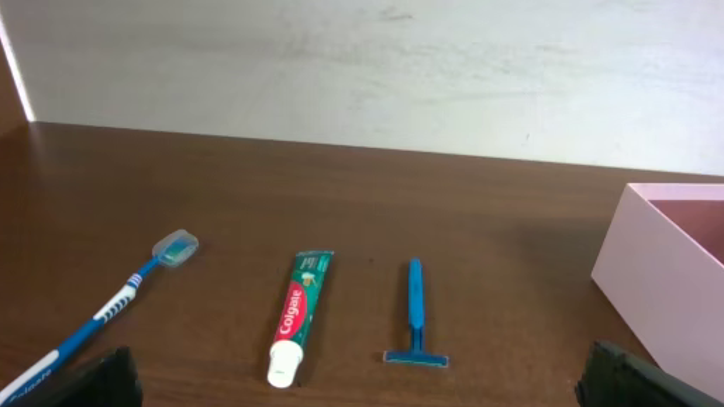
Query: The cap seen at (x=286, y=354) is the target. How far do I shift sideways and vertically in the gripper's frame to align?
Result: left by 1.9 inches and down by 5.4 inches
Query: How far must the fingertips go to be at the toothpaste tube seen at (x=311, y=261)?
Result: roughly 11.3 inches
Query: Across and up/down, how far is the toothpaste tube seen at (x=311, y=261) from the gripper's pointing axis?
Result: left by 1.7 inches and down by 5.3 inches
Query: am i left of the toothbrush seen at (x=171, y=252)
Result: no
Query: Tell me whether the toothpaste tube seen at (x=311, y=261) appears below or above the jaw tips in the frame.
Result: above
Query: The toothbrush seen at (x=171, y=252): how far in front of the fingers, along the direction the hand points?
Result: roughly 10.1 inches
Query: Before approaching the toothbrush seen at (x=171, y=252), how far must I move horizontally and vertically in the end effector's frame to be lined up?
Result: left by 6.4 inches and down by 5.2 inches
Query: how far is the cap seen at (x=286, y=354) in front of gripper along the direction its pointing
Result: roughly 5.7 inches
